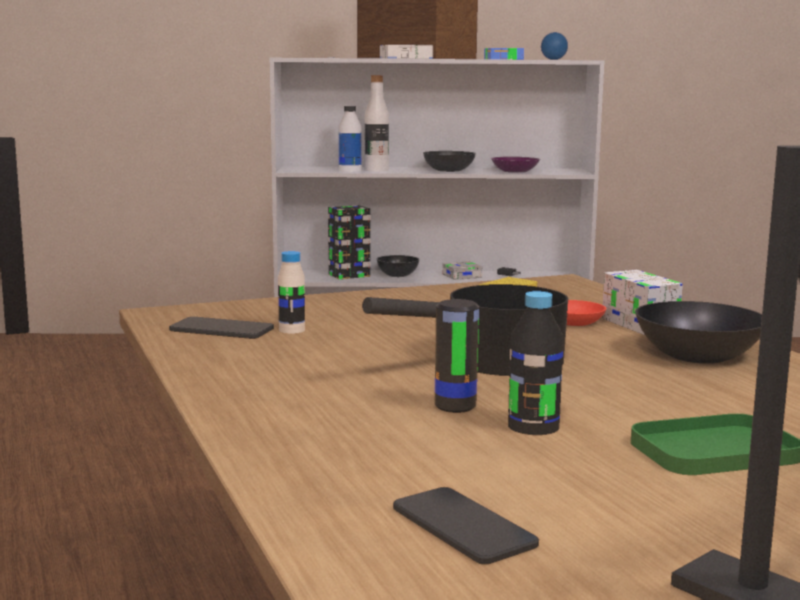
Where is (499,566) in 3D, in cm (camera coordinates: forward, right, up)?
(87.6, 8.5, -22.8)

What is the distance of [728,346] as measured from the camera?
56.52 inches

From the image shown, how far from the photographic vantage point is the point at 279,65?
2.535 m

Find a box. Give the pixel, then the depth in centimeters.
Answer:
[634, 295], 165.3 centimeters

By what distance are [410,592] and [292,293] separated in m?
0.842

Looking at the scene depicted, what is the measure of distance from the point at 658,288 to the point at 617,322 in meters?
0.106

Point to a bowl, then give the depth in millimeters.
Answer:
[699,319], 1594 millimeters

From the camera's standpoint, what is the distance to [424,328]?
166.8cm

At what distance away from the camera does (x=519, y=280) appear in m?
1.907

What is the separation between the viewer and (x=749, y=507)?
0.802 m

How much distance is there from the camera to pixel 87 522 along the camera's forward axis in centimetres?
245.3

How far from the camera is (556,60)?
241.5 cm

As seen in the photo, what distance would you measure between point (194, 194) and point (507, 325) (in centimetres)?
285.3

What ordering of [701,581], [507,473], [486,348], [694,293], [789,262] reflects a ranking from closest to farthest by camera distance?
[789,262] < [701,581] < [507,473] < [486,348] < [694,293]

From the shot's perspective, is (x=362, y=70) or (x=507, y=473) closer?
(x=507, y=473)

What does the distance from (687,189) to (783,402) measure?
3.433m

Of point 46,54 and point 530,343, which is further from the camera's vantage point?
point 46,54

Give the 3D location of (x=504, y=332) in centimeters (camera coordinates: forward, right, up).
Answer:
(140.0, 14.3, -4.5)

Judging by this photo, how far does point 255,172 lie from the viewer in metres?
4.029
